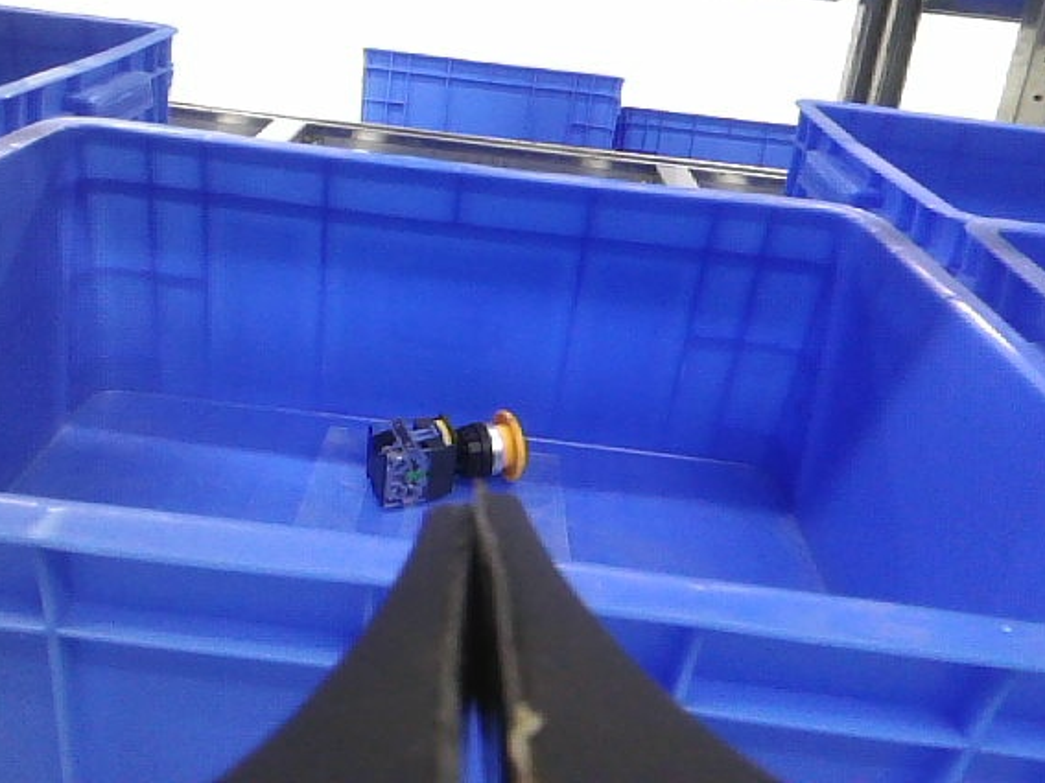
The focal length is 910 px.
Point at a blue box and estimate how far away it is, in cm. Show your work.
Location: (435, 93)
Opposite edges: (363, 85), (616, 114)
Span in the image = √((616 - 363)² + (114 - 85)²) = 255 px
Physical span ≈ 41.8 cm
Depth = focal length · physical span / span in the image = 910 · 41.8 / 255 = 149.2 cm
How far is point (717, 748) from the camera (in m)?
0.06
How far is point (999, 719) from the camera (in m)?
0.20
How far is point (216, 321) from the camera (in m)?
0.51
